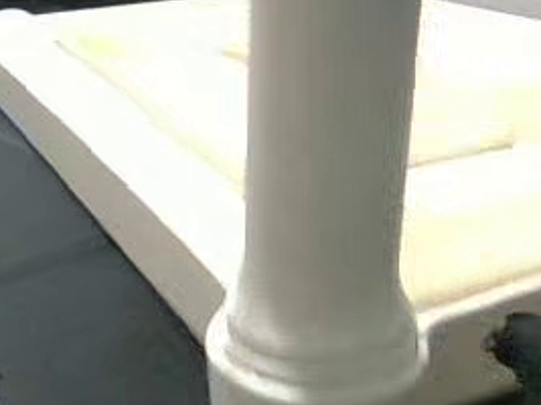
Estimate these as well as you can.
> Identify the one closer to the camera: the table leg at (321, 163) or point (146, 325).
I'd say the table leg at (321, 163).
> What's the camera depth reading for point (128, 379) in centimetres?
The depth is 26.3 cm.
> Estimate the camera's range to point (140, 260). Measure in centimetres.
I'd say 31.7 cm.
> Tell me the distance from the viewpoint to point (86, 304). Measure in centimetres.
About 30.8 cm.
